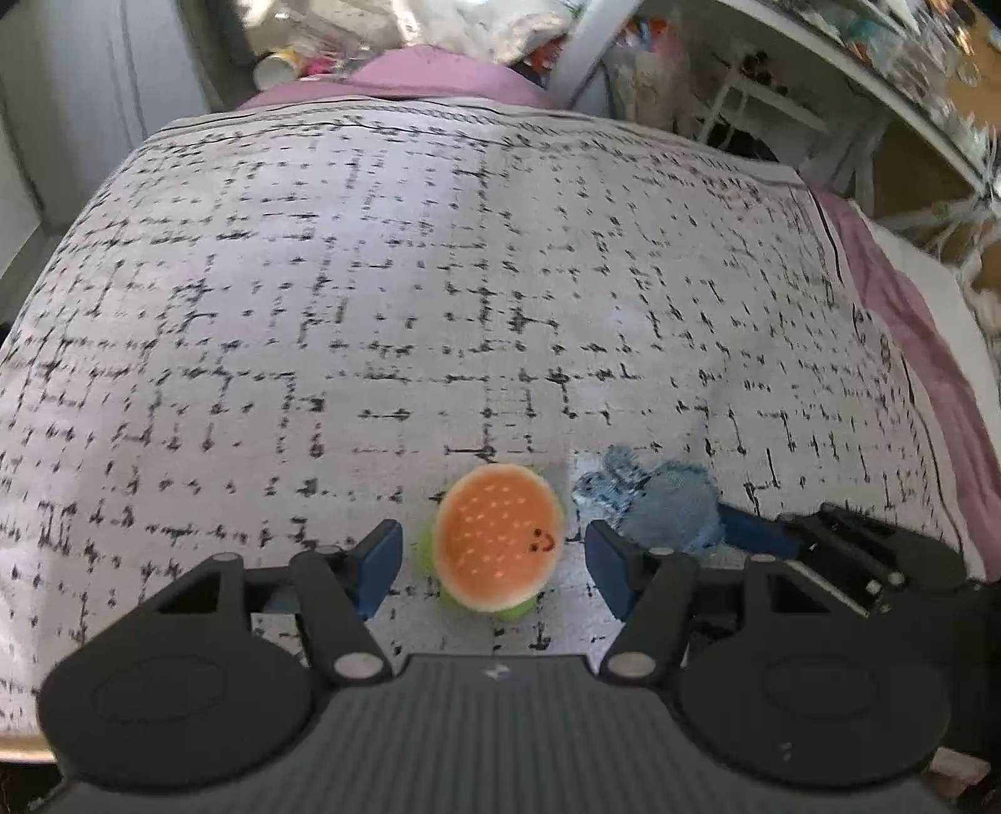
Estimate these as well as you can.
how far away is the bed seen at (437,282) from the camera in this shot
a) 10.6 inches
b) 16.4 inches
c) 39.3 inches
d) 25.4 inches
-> a) 10.6 inches
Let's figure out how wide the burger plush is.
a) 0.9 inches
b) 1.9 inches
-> b) 1.9 inches
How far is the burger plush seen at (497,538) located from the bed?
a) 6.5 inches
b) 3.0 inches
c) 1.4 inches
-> a) 6.5 inches
